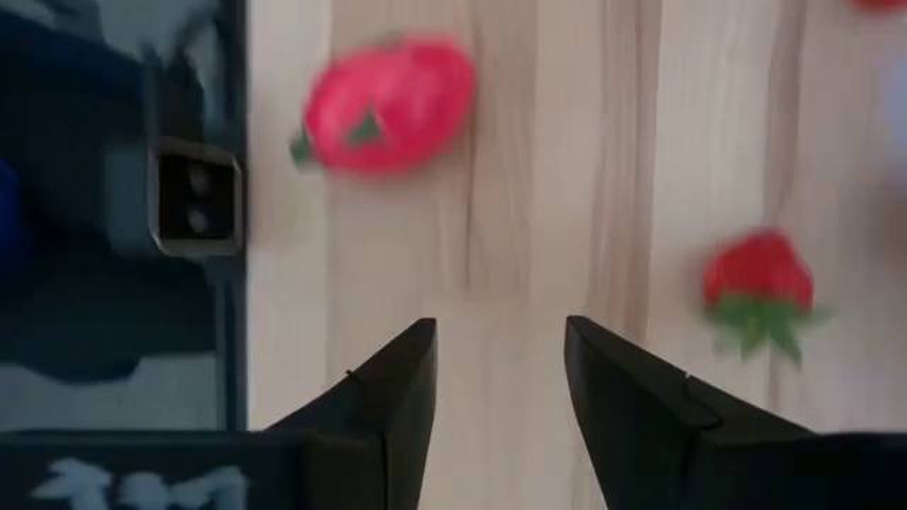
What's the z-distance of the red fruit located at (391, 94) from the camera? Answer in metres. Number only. 0.16
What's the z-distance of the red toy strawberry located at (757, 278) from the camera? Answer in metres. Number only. 0.14
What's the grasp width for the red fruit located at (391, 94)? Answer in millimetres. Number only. 55
